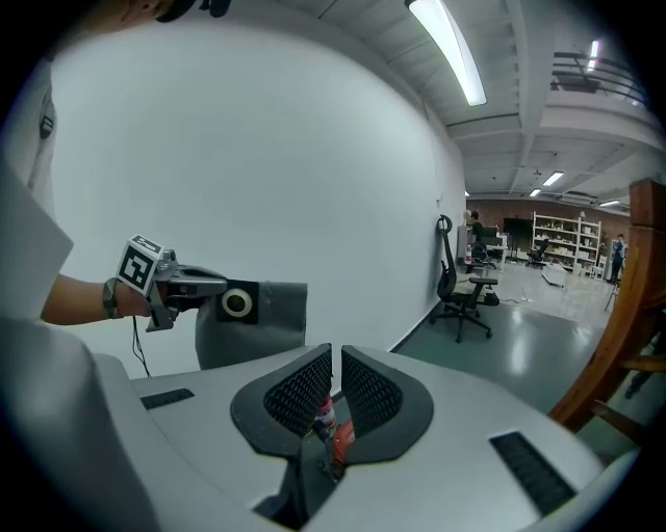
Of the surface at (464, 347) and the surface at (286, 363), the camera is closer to the surface at (286, 363).
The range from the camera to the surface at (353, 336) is 83.1 cm.
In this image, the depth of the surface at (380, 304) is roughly 94.0 cm.
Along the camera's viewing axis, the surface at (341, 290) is 72.7 cm out.
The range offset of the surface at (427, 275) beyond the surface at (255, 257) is 87.1 cm.
